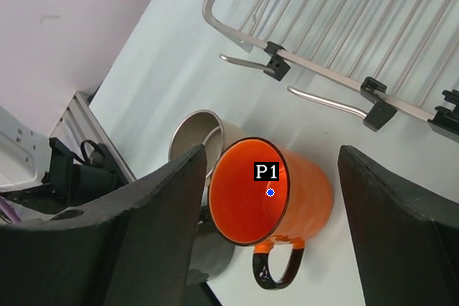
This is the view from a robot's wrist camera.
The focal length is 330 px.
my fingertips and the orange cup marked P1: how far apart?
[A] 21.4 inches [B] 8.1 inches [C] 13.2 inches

B

